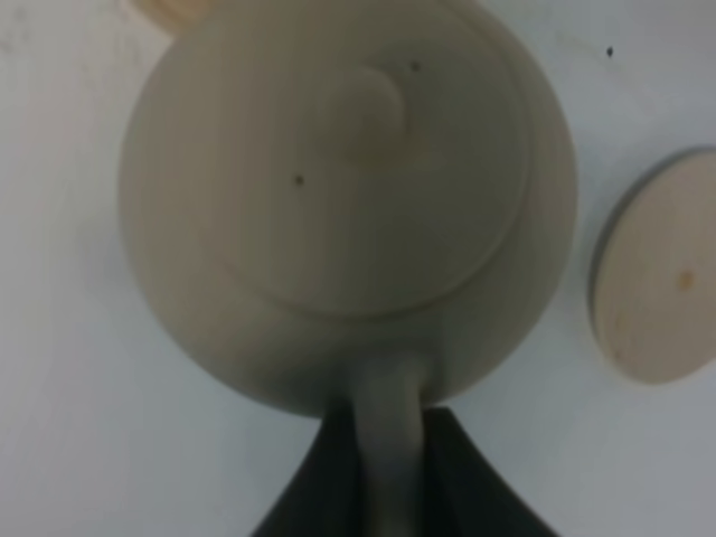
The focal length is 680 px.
[INFO] camera proximity the spot at x=539, y=471 vs the spot at x=357, y=41: spot at x=357, y=41
[INFO] the spot at x=594, y=331 camera distance (centimetres): 31.6
[INFO] camera depth of the spot at x=624, y=383 (centimetres): 33.7
